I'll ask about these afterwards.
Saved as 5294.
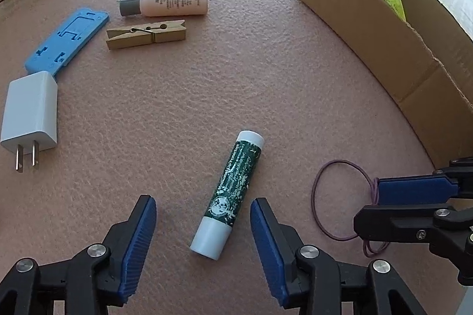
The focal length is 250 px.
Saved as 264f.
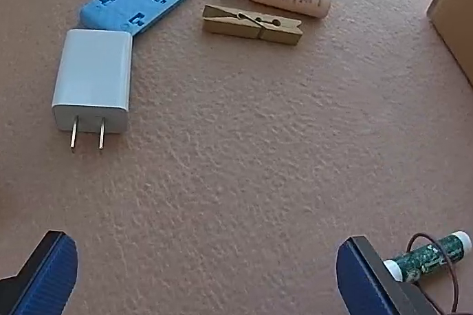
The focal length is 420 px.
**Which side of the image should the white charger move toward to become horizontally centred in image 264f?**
Right

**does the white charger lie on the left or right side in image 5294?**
Left

